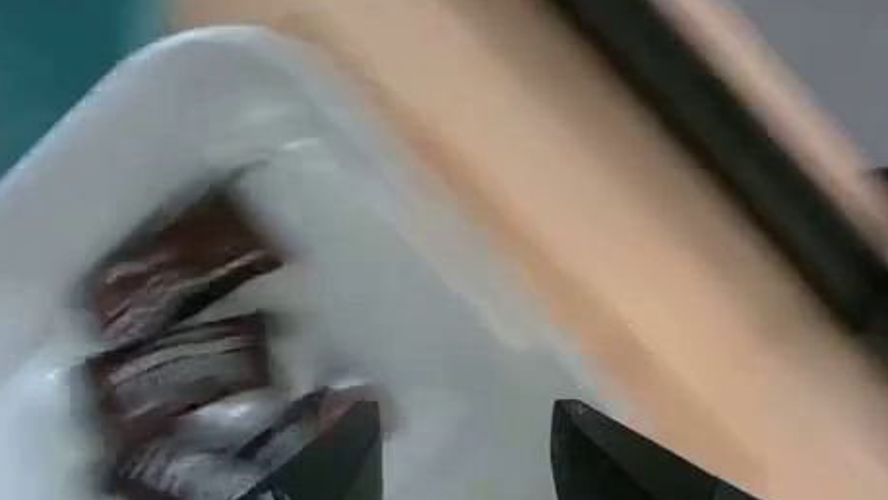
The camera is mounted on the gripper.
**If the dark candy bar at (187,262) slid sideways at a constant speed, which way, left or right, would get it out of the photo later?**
Right

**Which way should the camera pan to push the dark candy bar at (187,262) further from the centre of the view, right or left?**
Right

